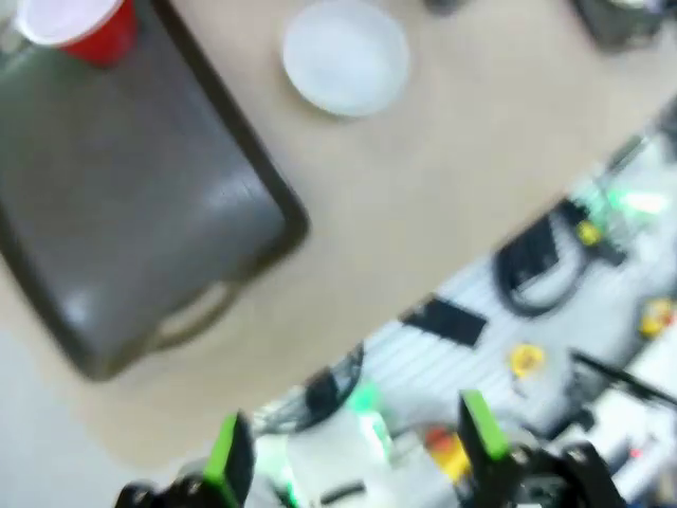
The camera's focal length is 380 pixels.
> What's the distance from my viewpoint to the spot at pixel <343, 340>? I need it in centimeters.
41.6
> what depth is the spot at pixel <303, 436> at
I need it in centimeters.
51.3
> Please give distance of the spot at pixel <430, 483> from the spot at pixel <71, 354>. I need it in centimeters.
64.2
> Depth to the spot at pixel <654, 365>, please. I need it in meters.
0.669
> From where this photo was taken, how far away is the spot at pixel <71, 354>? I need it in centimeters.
33.2
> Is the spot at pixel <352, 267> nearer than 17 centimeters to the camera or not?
nope
